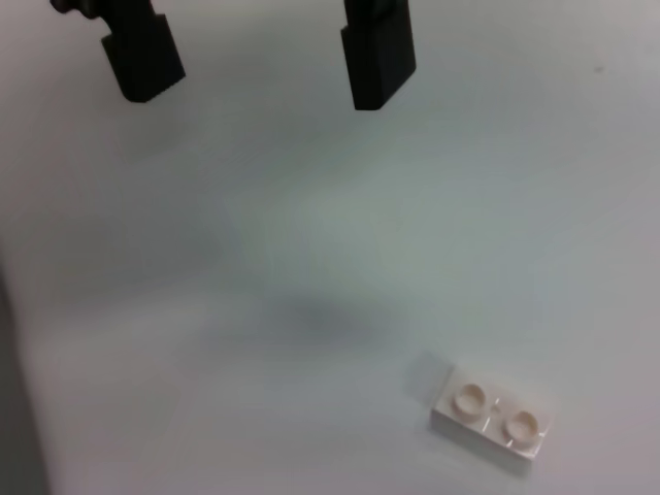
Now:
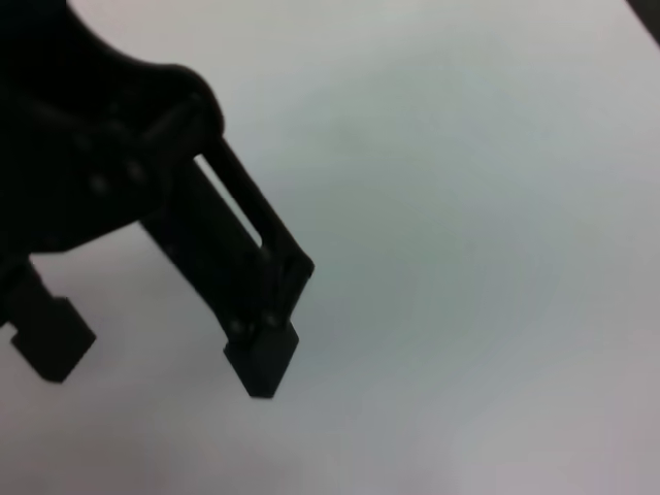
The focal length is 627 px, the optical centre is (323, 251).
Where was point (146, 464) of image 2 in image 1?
[202, 246]
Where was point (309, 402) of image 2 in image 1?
[387, 208]
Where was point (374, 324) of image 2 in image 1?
[473, 136]
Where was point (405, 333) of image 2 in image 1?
[507, 150]
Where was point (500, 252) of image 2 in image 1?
[632, 77]
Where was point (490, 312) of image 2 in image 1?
[610, 140]
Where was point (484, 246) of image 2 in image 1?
[613, 69]
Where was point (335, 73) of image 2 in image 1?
out of view
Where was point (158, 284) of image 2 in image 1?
[239, 66]
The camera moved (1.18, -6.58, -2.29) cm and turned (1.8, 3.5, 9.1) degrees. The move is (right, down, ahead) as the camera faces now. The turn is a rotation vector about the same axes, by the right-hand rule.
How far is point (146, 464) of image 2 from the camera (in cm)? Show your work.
Same point in image 1: (202, 246)
Lens distortion: small
Corrected for the turn = (202, 246) rotated by (-1.8, -3.5, -9.1) degrees = (164, 288)
Shift in y = 288 − 464 = -176 px
Pixels from centre = 288 − 251 = 37 px
Depth = (focal length × move down − pixels from centre × move ahead) / shift = (627 × (-6.58) − 37 × (-2.29)) / (-176) = (-4125.66 − (-84.73)) / (-176) = -4040.93 / (-176) = 23.0 cm
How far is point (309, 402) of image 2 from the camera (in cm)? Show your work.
Same point in image 1: (387, 208)
Lens distortion: small
Corrected for the turn = (387, 208) rotated by (-1.8, -3.5, -9.1) degrees = (343, 221)
Shift in y = 221 − 402 = -181 px
Pixels from centre = 221 − 251 = -30 px
Depth = (focal length × move down − pixels from centre × move ahead) / shift = (627 × (-6.58) − (-30) × (-2.29)) / (-181) = (-4125.66 − 68.7) / (-181) = -4194.36 / (-181) = 23.2 cm
